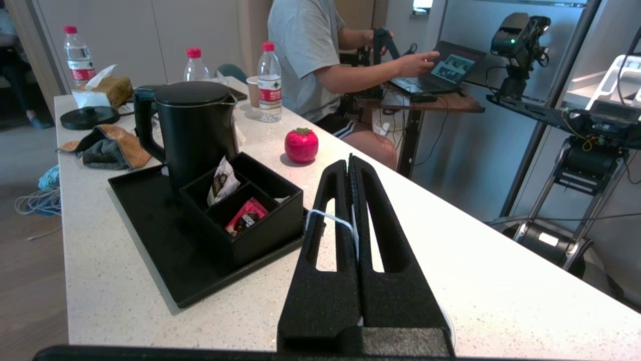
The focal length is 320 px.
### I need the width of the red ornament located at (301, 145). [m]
0.074 m

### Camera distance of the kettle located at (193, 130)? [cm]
51.3 cm

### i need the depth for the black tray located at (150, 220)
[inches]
21.1 in

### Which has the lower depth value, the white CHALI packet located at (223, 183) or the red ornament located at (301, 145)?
the white CHALI packet

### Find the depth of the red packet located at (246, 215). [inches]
18.9 in

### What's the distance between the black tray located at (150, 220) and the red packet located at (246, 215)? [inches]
7.2 in

